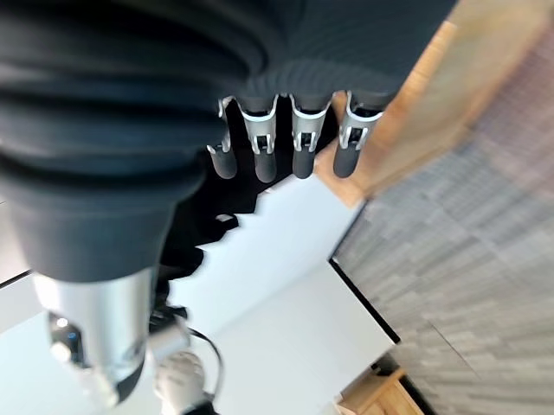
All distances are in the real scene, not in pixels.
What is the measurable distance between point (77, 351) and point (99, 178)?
7.7 centimetres

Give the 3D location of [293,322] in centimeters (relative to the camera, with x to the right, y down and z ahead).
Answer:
(17.2, 58.8, 157.0)

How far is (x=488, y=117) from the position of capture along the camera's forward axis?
27.46 inches

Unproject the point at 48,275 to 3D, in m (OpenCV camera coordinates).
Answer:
(-0.061, 0.016, 0.078)

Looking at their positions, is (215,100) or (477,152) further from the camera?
(477,152)

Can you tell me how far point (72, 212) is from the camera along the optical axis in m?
0.062

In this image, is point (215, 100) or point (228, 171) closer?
point (215, 100)

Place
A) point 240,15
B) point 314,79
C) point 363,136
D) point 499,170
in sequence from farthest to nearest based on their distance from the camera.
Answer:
point 499,170, point 363,136, point 314,79, point 240,15

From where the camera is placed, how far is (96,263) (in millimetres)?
75

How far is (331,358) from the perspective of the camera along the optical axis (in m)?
1.531

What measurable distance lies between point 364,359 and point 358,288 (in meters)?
0.395

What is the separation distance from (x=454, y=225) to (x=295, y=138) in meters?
1.014

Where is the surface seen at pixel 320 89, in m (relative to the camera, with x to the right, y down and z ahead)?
(0.017, -0.038, 0.080)

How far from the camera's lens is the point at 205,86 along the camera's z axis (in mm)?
59

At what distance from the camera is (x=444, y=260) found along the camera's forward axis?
1052mm

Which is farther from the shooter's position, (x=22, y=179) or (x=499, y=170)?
(x=499, y=170)

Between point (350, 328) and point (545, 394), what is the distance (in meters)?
0.831

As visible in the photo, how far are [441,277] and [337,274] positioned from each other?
684 millimetres

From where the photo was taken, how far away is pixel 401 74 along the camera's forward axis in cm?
7.9

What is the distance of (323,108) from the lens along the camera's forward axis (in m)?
0.126

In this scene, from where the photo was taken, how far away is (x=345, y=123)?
125mm

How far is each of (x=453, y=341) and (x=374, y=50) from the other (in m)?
1.537

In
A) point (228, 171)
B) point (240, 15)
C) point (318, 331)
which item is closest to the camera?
point (240, 15)
